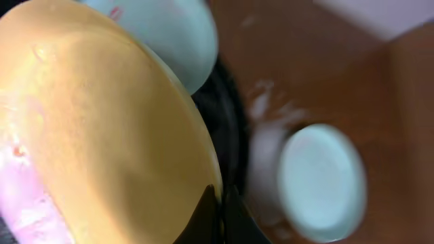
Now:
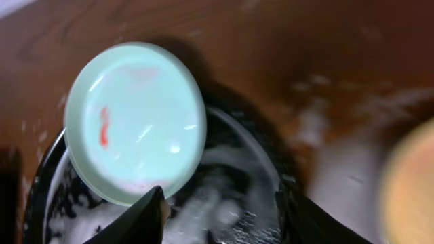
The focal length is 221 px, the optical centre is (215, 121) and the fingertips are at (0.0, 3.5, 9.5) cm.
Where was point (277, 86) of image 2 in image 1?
[248, 77]
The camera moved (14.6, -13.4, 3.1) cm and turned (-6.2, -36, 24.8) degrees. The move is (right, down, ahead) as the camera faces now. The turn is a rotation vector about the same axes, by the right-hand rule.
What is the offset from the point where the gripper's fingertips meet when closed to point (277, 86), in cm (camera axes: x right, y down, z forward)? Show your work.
Match in image 1: (248, 77)
Lens distortion: small
With the camera's turn undone = (248, 77) rotated by (6.2, 36, -24.8) degrees = (389, -20)
Shift in x = 389 - 277 = 112 px
Pixels from centre = 389 - 215 = 174 px
Depth = (focal length × move right - pixels from centre × move ahead) / shift = (221 × 14.6 - 174 × 3.1) / 112 = (3226.6 - 539.4) / 112 = 2687.2 / 112 = 24.0 cm
Right of the camera = (x - centre x) × depth / focal length = (277 - 215) × 24.0 / 221 = 6.7 cm
Down from the camera = (y - centre y) × depth / focal length = (86 - 121) × 24.0 / 221 = -3.8 cm
From the fingertips = (right, down, depth) - fingertips = (6.7, -3.8, 24.0) - (0.0, 3.5, 9.5) = (6.7, -7.3, 14.5) cm
Between the fingers? no
